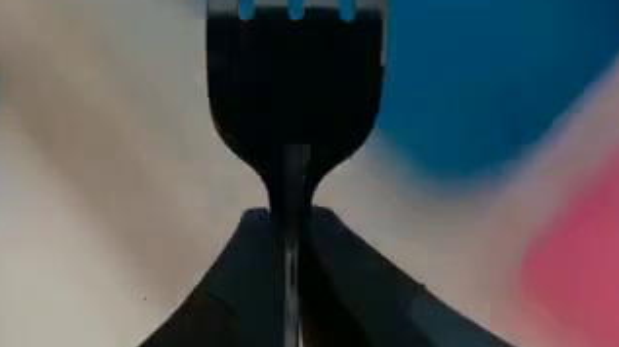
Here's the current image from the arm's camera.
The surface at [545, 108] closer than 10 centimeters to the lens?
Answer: nope
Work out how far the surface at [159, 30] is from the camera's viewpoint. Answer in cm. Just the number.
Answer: 27.7
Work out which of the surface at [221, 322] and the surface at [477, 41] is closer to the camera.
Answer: surface at [221, 322]
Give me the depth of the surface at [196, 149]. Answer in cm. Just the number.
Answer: 25.9
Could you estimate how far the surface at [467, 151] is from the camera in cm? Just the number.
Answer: 25.4
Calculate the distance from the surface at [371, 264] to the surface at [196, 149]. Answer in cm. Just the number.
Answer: 18.4
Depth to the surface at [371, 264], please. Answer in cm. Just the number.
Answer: 8.5
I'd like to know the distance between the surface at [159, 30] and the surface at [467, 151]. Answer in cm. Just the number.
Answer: 14.2
